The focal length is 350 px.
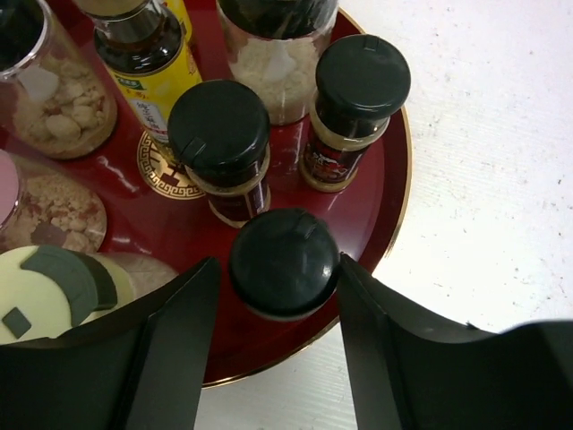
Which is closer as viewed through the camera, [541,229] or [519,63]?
[541,229]

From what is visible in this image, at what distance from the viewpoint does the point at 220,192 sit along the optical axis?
0.162 meters

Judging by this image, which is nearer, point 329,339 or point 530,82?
point 329,339

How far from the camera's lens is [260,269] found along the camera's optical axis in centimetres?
13.0

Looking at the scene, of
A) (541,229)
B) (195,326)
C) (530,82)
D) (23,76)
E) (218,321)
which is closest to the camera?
(195,326)

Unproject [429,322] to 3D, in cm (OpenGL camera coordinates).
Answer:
(3.1, -2.3, -7.8)

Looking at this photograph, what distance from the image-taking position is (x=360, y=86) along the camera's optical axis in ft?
0.477

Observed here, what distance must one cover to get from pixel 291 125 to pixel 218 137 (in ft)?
0.423

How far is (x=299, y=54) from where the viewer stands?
184mm

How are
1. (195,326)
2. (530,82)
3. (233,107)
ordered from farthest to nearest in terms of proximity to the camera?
1. (530,82)
2. (233,107)
3. (195,326)

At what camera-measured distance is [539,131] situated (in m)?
0.268

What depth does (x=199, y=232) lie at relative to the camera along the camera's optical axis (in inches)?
9.22

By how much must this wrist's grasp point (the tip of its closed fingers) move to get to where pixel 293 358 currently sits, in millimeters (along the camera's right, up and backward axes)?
(8, -69, -71)

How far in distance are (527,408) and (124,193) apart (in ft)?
0.808

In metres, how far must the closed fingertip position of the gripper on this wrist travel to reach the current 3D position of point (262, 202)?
0.069

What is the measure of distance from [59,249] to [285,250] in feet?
0.261

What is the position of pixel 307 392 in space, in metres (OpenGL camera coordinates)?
(0.012, -0.107, -0.215)

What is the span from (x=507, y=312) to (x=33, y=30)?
31.3 centimetres

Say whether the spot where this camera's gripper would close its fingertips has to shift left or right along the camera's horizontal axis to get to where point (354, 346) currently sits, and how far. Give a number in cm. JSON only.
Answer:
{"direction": "right", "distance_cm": 2.6}

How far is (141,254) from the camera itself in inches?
8.85

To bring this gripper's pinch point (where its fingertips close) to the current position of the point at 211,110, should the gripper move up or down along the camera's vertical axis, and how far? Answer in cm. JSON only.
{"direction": "up", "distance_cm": 6.2}

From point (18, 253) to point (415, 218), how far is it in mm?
222

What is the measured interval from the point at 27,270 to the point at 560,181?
12.81 inches

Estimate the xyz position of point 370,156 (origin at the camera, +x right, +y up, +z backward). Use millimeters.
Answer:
(59, 44, -251)

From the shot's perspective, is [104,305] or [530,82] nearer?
[104,305]

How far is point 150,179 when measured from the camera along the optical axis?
0.242 meters

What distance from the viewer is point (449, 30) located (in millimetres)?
287
